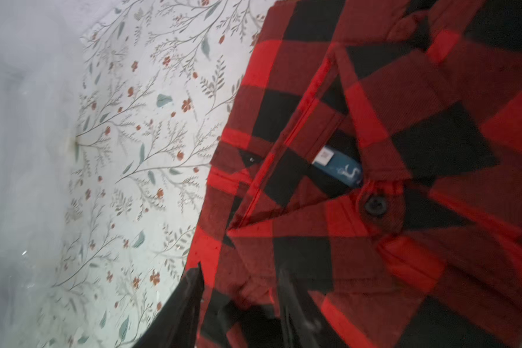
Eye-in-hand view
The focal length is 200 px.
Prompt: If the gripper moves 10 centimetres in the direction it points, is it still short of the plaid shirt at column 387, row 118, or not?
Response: No.

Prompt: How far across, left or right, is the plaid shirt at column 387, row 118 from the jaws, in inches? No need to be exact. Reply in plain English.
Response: The side offset from the fingertips to the plaid shirt at column 387, row 118 works out to 4 inches right.

